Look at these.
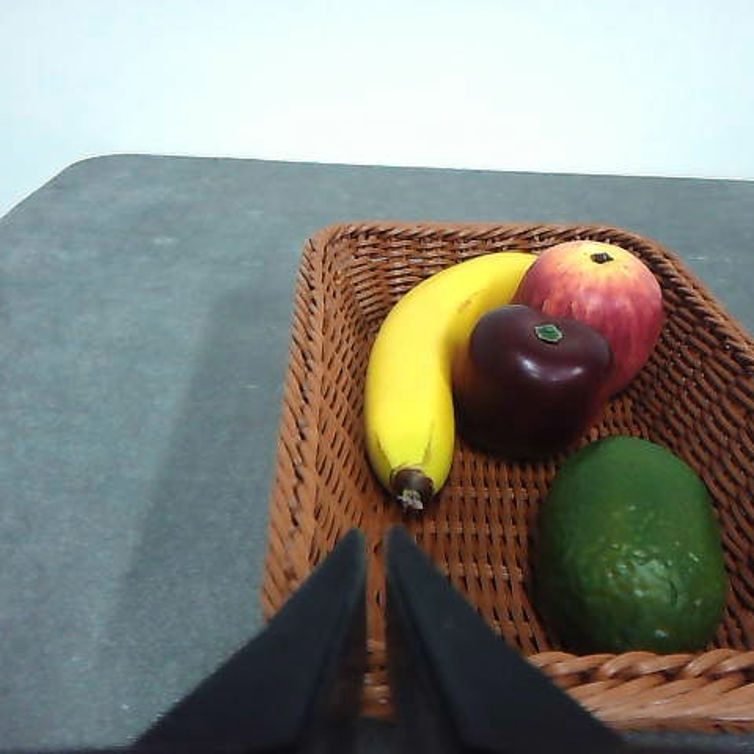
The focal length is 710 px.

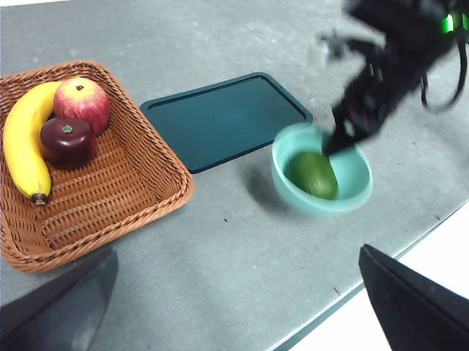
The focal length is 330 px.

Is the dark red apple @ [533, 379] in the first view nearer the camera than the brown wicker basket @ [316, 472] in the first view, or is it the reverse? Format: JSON {"value": "brown wicker basket"}
